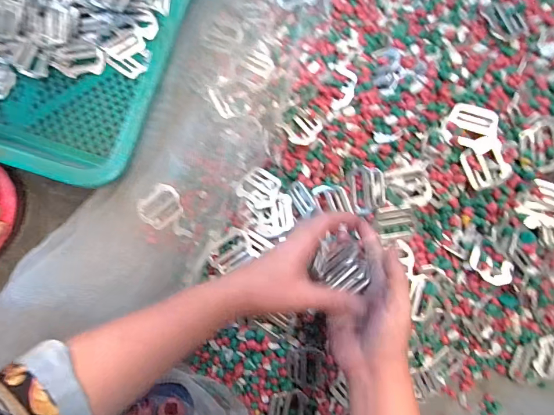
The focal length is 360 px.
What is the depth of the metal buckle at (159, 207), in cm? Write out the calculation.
Opposite edges: (143, 221), (176, 190)
Physical size ~ 6.0 cm
Apparent size = sqrt((176 - 143)**2 + (221 - 190)**2) = 45 px
Depth = focal length * physical size / apparent size = 360 * 6.0 / 45 = 48.0 cm
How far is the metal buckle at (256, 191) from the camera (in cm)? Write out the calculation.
Opposite edges: (240, 181), (275, 206)
Physical size ~ 5.6 cm
Apparent size = sqrt((275 - 240)**2 + (206 - 181)**2) = 43 px
Depth = focal length * physical size / apparent size = 360 * 5.6 / 43 = 46.9 cm
